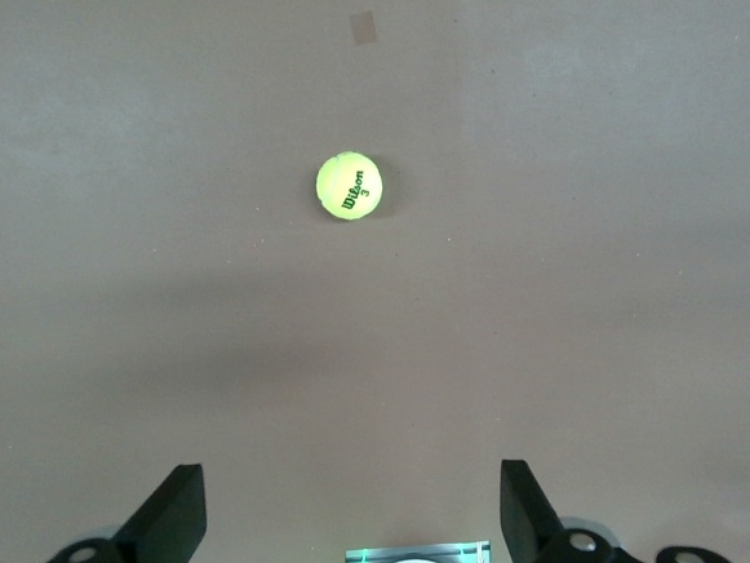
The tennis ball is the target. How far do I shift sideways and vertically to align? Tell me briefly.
Move 1 in left and 5 in up to align with the tennis ball.
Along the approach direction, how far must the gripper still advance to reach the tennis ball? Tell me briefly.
About 13 in.
